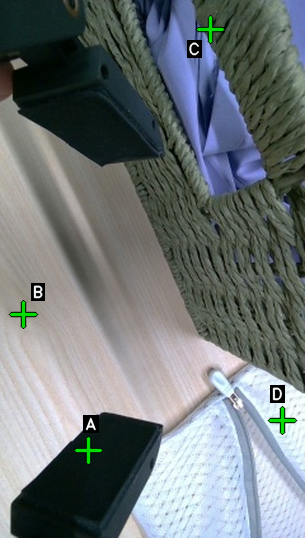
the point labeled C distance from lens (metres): 0.077
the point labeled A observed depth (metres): 0.081
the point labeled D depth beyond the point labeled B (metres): 0.050
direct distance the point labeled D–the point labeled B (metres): 0.201
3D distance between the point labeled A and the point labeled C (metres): 0.127
